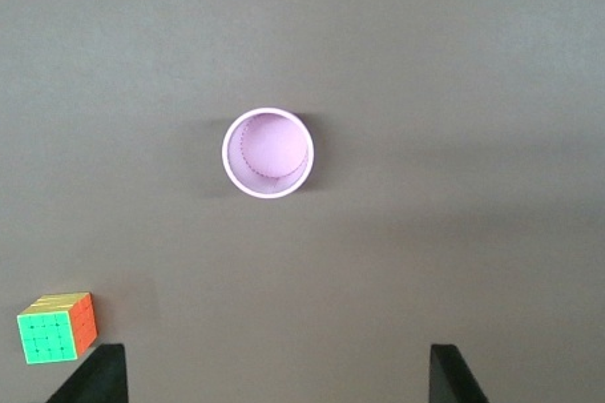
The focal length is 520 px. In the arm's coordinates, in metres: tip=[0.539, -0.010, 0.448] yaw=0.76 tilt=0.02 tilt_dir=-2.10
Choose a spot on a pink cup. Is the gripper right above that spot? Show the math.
Pink cup: pixel (269, 154)
Spot straight below the gripper: (310, 199)
Gap right in the picture ≈ -0.045 m
Gap up in the picture ≈ 0.054 m
Picture right, in the arm's axes = (cos(yaw), sin(yaw)) = (cos(0.76), sin(0.76)) = (0.725, 0.689)
Picture up, in the arm's axes = (-sin(yaw), cos(yaw)) = (-0.689, 0.725)
Move = gap right × picture right + gap up × picture up = -0.045 × (0.725, 0.689) + 0.054 × (-0.689, 0.725) = (-0.070, 0.008) m
Goal = tip + move = (0.539, -0.010) + (-0.070, 0.008) = (0.469, -0.002) m
Distance to move = √((-0.070)² + 0.008²) = 0.070 m
Lined up (within 0.02 m)? 0.070 ≥ 0.02, so no
